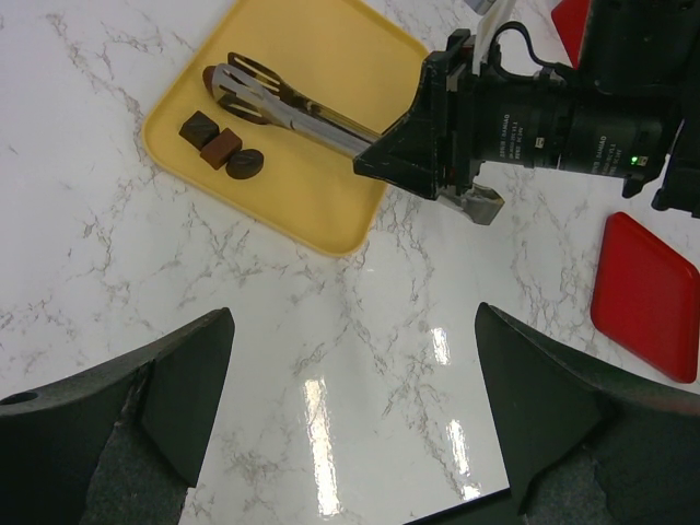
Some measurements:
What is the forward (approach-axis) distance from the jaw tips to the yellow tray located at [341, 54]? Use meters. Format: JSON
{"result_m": 0.405}
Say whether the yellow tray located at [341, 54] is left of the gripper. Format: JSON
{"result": true}
